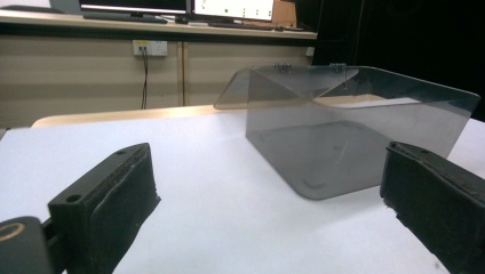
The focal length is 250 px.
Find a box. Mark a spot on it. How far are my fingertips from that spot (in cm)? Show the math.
Where the fingertips would meet: pixel (265, 151), depth ≈ 11.2 cm
Box: pixel (349, 131), depth ≈ 20.8 cm
Ahead = object depth - fingertip depth = 20.8 - 11.2 = 9.6 cm
Right of the fingertips ≈ 8.0 cm
Down from the fingertips ≈ -1.1 cm
Total distance = √(ahead² + right² + down²) = √(9.6² + 8.0² + (-1.1)²) = 12.5 cm
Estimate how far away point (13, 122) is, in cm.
118.5
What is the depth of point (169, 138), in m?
0.32
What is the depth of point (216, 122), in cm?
38.4
